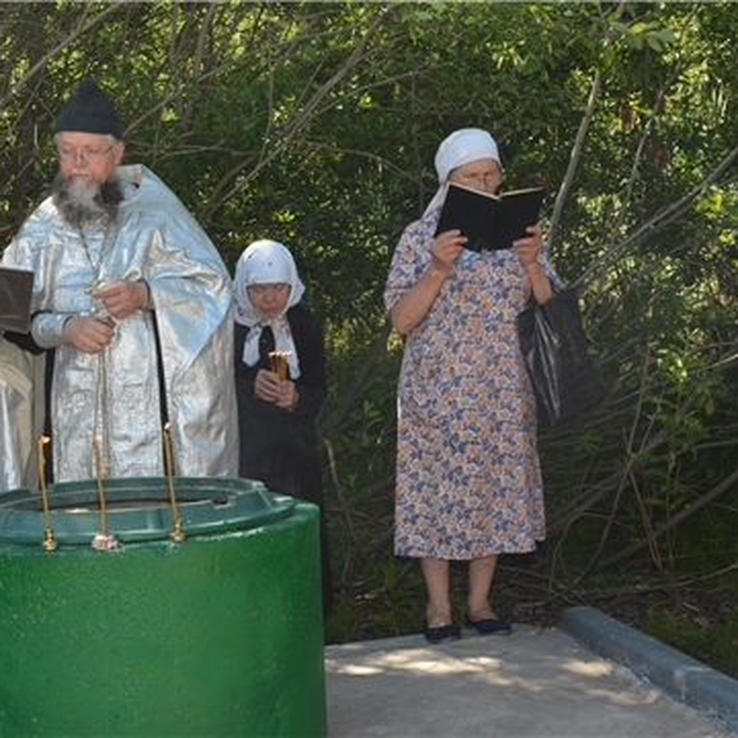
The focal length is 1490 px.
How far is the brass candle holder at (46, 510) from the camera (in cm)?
337.9
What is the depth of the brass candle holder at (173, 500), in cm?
336.6
